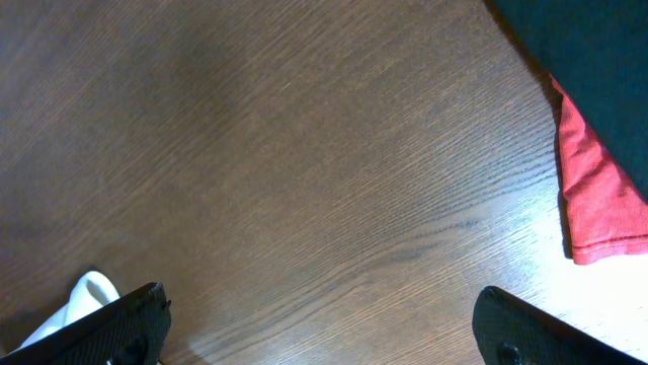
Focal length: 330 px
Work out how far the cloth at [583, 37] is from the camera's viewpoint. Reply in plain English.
The depth is 20.2 cm.

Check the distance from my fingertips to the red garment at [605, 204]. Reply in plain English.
23.8 cm in a straight line.

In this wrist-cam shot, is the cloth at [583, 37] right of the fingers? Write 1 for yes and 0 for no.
1

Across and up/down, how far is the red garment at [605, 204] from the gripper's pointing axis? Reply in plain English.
Move 19.7 cm to the right and 3.7 cm down.

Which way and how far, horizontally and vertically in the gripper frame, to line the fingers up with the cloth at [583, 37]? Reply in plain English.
The alignment correction needed for the cloth at [583, 37] in the gripper's own frame is 16.2 cm to the right and 6.9 cm up.

